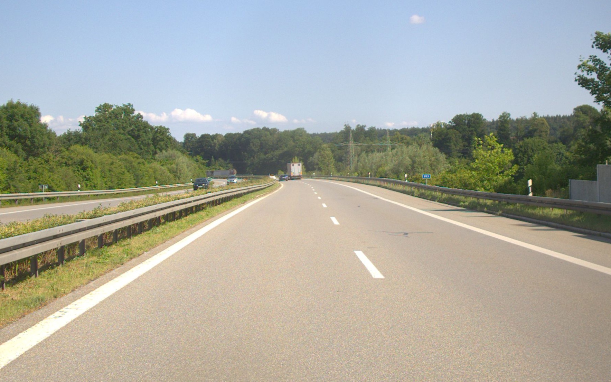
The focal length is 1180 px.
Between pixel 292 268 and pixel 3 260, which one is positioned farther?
pixel 292 268

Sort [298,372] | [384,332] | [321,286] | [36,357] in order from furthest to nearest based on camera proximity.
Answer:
[321,286], [384,332], [36,357], [298,372]

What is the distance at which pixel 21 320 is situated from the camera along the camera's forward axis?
471 inches

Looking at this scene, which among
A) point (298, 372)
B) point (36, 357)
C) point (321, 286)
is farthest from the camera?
point (321, 286)

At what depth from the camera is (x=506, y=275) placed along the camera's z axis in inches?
698

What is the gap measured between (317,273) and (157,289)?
342 centimetres

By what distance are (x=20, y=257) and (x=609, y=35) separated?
33.4 meters

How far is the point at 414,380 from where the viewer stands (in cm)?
879

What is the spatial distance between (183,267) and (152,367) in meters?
9.50

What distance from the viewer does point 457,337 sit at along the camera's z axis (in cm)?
1110

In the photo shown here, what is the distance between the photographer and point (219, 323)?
39.2 ft

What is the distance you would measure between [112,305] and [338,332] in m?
3.34

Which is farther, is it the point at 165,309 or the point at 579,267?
the point at 579,267

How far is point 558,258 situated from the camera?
21.1 metres

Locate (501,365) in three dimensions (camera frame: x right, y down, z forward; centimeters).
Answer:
(157, 138, 945)

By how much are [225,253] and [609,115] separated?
25427 mm

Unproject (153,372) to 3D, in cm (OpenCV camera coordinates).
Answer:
(-116, 138, 904)

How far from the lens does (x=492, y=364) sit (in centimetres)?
954

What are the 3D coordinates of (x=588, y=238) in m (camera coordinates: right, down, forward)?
(6.51, 1.09, 27.29)

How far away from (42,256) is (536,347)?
803cm

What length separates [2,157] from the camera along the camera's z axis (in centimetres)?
7753

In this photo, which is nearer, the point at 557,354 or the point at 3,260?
the point at 557,354

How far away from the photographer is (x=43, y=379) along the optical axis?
343 inches
